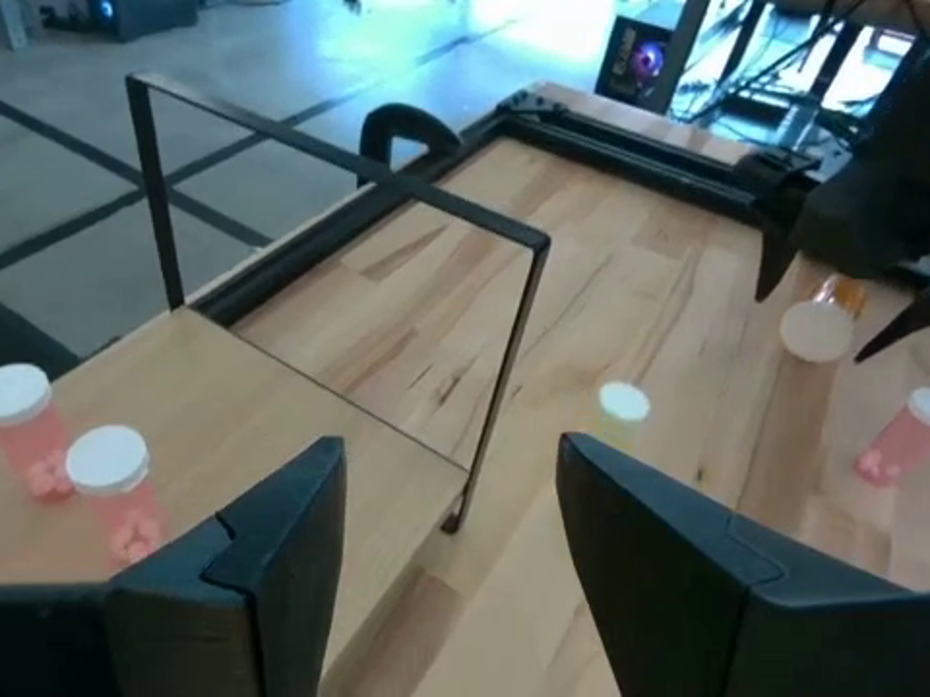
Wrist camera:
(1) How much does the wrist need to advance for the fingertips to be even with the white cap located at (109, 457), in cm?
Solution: roughly 9.5 cm
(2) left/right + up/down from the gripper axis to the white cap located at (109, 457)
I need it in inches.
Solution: left: 4.3 in / down: 2.1 in
